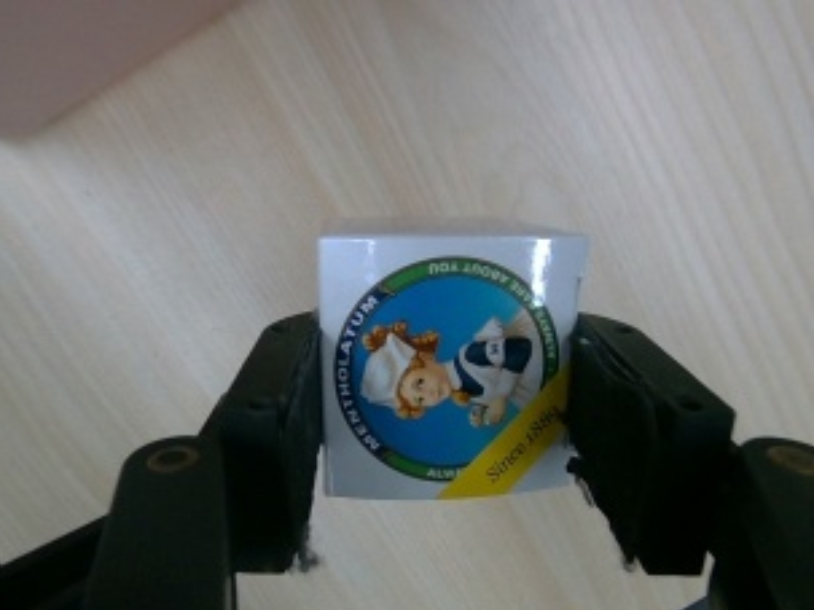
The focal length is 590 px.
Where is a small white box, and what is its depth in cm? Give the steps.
Position in the image: (447, 294)
Edges: (323, 360), (568, 360)
Size in pixels = 568 - 323 = 245 px
True size ≈ 4.0 cm
Distance = focal length · true size / size in pixels = 590 · 4.0 / 245 = 9.6 cm
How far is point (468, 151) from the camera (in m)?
0.218
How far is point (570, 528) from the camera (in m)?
0.258
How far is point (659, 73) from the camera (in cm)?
22.0
